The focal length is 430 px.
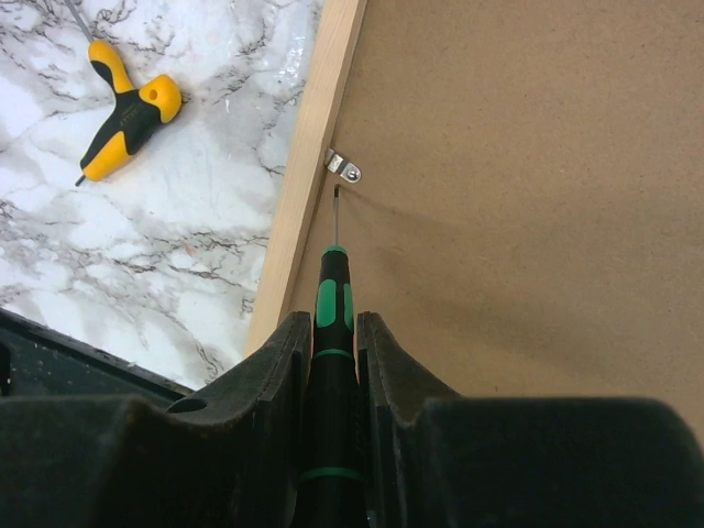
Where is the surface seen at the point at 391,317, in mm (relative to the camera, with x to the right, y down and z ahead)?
(18, 25, 211)

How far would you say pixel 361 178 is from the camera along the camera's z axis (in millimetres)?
200

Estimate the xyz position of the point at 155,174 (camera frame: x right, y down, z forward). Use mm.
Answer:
(-113, -52, 243)

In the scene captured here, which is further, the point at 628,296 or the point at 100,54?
the point at 100,54

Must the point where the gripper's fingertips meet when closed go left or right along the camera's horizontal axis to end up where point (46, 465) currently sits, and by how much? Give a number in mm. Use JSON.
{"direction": "left", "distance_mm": 16}

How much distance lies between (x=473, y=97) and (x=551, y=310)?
98mm

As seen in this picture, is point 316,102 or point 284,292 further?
point 284,292

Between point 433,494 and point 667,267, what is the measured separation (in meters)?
0.19

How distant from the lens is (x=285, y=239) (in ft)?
0.68

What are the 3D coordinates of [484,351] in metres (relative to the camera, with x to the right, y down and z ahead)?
(0.061, 0.040, 0.202)

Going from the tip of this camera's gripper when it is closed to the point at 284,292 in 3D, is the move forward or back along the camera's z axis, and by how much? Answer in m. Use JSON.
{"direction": "forward", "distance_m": 0.064}

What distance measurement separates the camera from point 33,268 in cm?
28.7

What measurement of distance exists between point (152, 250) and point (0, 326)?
15.1 cm

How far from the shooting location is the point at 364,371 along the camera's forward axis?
9.4cm

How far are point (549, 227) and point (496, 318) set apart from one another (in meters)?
0.05

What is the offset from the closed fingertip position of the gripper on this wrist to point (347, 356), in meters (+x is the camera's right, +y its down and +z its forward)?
(0.004, 0.001, -0.049)

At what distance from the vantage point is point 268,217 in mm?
229

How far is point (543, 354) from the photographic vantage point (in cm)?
19.4

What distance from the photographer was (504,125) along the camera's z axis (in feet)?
0.58

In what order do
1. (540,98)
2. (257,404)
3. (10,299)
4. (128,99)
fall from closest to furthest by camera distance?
1. (257,404)
2. (540,98)
3. (128,99)
4. (10,299)

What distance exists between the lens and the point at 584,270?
181 mm

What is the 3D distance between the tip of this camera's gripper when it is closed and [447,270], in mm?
71

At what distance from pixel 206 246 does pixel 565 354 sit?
7.60 inches

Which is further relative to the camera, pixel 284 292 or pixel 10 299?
pixel 10 299

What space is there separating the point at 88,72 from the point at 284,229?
15.1 centimetres

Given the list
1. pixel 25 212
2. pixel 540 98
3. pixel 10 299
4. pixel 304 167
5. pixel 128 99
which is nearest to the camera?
pixel 540 98

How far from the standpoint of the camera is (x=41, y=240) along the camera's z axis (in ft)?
0.92
